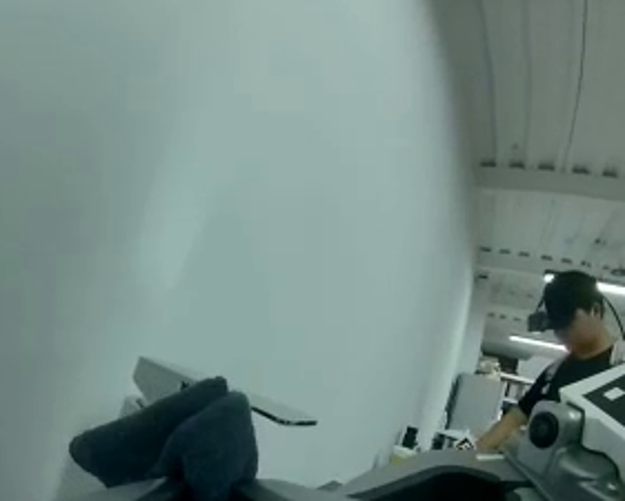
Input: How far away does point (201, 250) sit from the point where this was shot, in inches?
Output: 9.9
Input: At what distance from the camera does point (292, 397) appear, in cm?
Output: 40.1
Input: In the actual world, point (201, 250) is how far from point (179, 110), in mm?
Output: 106
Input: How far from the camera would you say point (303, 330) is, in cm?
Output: 41.1
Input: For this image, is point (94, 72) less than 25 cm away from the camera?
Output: yes
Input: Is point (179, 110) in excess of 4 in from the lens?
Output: yes
